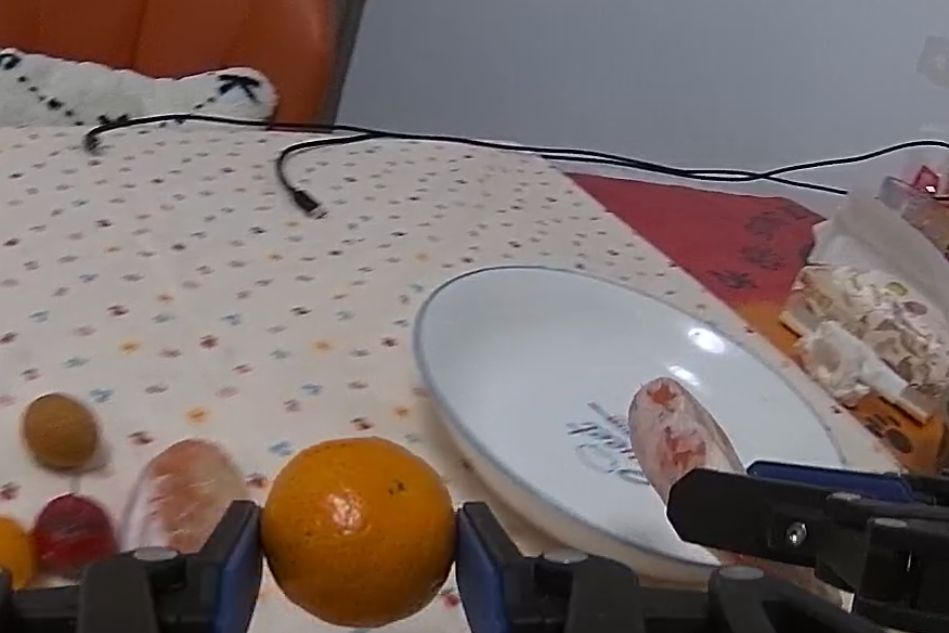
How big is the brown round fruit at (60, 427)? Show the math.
Real span ≈ 2.7 cm
Edge pixels: (60, 393), (60, 473)
Span in the image = 473 − 393 = 80 px
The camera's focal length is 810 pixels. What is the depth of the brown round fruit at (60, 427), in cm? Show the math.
Depth = focal length × real span / span in the image = 810 × 2.7 / 80 = 27.3 cm
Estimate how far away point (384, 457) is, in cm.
14.9
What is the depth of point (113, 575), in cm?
9.7
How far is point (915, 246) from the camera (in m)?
0.46
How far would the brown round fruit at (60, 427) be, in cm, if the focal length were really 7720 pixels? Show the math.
Depth = focal length × real span / span in the image = 7720 × 2.7 / 80 = 260.6 cm
